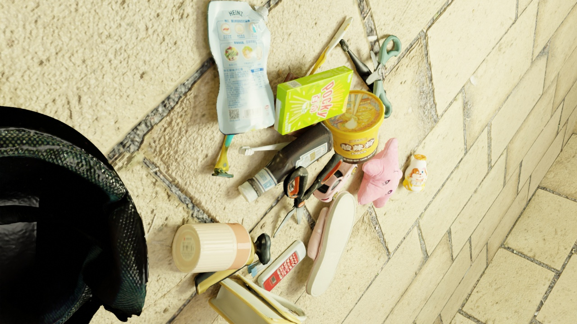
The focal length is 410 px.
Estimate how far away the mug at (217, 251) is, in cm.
70.4
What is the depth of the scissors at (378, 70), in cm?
89.4
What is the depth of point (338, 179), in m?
0.89
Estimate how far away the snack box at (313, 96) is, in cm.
71.3
